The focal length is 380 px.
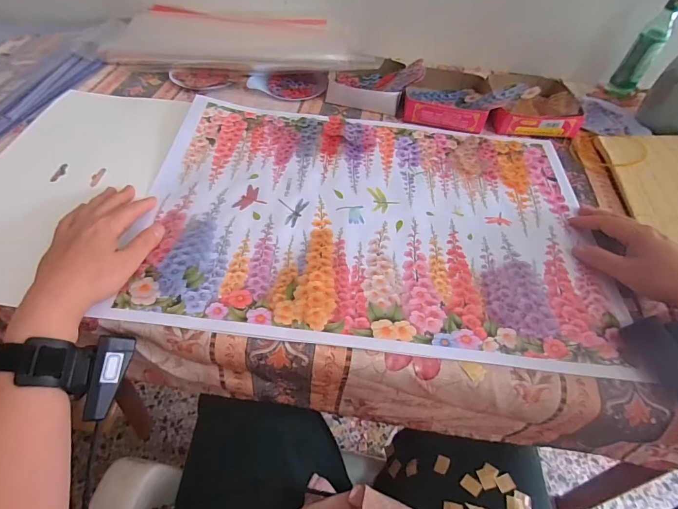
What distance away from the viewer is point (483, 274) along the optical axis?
406 millimetres

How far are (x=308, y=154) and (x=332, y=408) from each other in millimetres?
311

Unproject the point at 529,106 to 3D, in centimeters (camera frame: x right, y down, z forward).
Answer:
(29.7, -23.2, 61.7)

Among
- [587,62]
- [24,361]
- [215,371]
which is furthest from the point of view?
[587,62]

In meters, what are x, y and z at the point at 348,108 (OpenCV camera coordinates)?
(0.013, -0.224, 0.585)

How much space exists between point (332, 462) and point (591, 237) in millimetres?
411

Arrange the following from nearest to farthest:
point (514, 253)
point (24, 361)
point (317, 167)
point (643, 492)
1. point (24, 361)
2. point (514, 253)
3. point (317, 167)
4. point (643, 492)

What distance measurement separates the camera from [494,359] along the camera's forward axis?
0.353 m

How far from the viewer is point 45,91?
528mm

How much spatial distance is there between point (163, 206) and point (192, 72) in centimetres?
29.0

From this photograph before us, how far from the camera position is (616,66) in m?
0.689

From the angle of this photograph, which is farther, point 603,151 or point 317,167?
point 603,151

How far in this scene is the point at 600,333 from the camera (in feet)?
1.251

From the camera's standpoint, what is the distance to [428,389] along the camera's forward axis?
1.157ft

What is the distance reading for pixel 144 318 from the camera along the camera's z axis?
0.343 meters

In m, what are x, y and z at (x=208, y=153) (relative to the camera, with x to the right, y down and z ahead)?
(-0.169, -0.130, 0.483)

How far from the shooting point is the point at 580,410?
13.61 inches

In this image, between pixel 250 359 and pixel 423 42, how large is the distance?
623 millimetres

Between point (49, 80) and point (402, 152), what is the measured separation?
1.748ft

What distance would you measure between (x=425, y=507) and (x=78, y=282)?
0.438 meters

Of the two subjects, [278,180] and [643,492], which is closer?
[278,180]

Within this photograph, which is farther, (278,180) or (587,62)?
(587,62)

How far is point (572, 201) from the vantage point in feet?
1.620
